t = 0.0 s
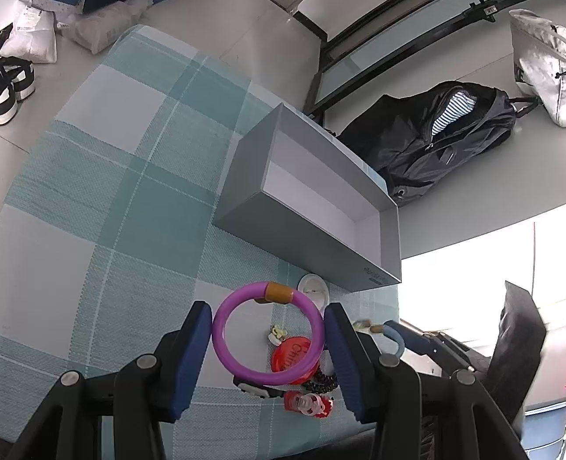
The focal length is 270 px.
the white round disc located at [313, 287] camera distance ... 25 centimetres.
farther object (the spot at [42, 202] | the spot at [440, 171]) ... The spot at [440, 171].
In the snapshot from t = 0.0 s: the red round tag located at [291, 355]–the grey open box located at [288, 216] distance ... 11 centimetres.
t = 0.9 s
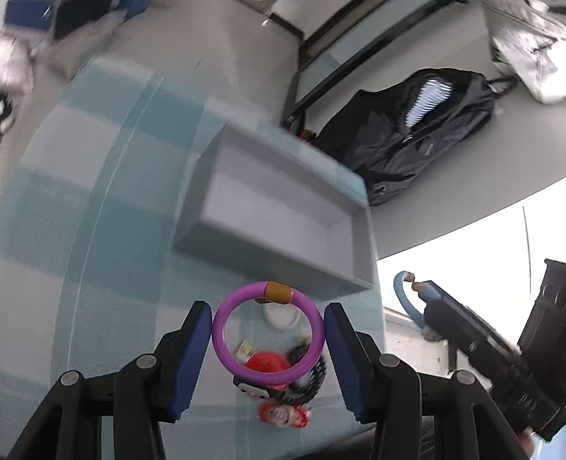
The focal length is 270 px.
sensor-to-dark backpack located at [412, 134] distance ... 48 centimetres.
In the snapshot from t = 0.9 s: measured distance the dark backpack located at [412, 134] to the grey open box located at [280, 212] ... 37 centimetres.
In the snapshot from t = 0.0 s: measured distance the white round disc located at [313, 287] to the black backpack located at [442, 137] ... 45 centimetres.
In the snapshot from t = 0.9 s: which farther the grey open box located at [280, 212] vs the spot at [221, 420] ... The grey open box located at [280, 212].
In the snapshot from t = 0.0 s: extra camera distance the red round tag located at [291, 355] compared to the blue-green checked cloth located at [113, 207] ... 5 centimetres.
